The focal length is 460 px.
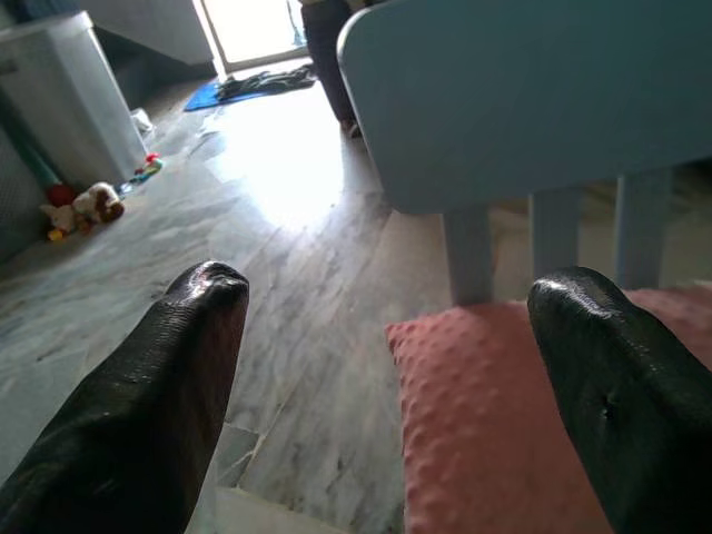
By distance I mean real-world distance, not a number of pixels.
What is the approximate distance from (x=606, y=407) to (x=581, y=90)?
41.6 cm

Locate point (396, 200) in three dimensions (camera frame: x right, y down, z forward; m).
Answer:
(0.037, -0.068, 0.448)

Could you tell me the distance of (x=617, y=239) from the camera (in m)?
0.494

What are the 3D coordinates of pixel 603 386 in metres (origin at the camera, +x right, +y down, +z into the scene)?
(0.040, 0.019, 0.073)

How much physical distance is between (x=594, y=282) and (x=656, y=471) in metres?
0.037

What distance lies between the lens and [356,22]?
14.80 inches

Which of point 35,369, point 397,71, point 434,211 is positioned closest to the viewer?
point 397,71

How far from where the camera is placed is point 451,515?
346 millimetres

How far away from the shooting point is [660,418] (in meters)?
0.060

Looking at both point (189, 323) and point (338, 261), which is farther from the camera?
point (338, 261)

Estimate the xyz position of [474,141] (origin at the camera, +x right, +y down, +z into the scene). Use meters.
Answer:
(0.109, -0.120, 0.424)

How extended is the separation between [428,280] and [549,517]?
0.749m

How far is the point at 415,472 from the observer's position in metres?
0.375

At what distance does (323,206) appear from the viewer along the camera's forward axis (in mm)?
1388

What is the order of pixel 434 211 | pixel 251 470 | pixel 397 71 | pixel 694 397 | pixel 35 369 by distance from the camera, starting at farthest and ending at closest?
pixel 35 369 > pixel 251 470 > pixel 434 211 > pixel 397 71 > pixel 694 397

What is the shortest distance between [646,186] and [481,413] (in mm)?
294

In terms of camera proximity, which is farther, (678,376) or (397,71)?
(397,71)

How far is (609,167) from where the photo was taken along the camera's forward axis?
445 millimetres

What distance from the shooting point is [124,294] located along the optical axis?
1.247 m

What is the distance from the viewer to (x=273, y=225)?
1365mm

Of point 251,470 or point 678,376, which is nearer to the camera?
point 678,376

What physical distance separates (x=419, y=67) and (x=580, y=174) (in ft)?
0.635

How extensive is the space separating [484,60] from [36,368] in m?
1.213
